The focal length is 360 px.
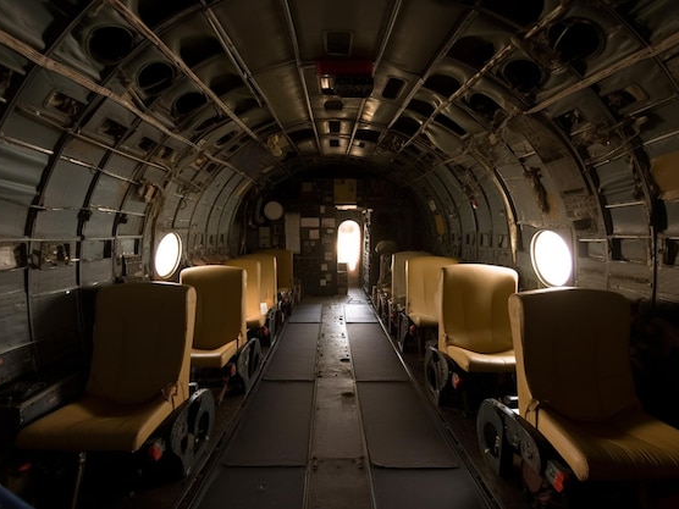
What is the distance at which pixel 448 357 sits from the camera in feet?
14.8

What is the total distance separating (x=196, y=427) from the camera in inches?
136

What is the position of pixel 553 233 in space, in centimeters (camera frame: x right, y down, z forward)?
(296, -29, 511)

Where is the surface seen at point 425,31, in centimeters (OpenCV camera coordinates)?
(80, -208, 340)

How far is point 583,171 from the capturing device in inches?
160

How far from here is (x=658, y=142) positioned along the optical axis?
319cm

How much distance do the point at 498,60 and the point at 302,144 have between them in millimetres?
5591

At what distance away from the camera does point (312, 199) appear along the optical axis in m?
12.5

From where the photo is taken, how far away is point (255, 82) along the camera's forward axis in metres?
4.41

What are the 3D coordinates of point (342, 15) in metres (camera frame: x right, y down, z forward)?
(0.02, -2.15, 3.26)

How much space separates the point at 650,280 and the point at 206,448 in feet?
15.2

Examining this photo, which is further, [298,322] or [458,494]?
[298,322]

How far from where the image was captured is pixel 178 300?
3.40 meters

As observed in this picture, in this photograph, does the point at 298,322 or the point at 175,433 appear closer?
the point at 175,433

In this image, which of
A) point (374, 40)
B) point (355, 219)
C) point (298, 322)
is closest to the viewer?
point (374, 40)

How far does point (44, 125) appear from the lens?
10.1ft

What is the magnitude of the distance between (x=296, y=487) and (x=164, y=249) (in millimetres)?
4753

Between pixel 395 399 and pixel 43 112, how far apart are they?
493 cm

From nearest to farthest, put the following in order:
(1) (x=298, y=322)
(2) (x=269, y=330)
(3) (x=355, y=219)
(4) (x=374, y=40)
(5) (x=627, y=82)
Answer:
(5) (x=627, y=82), (4) (x=374, y=40), (2) (x=269, y=330), (1) (x=298, y=322), (3) (x=355, y=219)

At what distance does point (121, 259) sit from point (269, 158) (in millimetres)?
4507

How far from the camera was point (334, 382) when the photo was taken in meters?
5.46

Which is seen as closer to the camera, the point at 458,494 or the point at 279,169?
the point at 458,494

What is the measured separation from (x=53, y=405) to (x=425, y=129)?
6.03 metres
